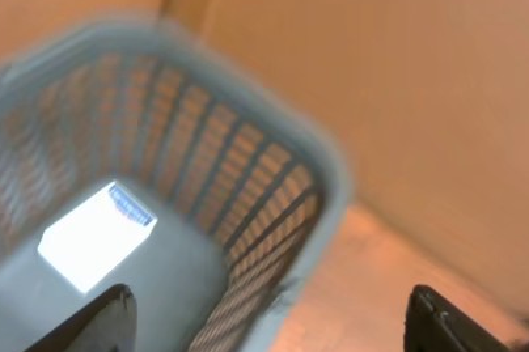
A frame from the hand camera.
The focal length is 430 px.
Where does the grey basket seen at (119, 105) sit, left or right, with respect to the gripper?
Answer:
left
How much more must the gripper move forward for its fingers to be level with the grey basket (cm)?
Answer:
40.0 cm
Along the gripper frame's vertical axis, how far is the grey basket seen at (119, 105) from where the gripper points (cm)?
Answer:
down by 9.1 cm
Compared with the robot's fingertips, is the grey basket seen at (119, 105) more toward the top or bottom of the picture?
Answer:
top
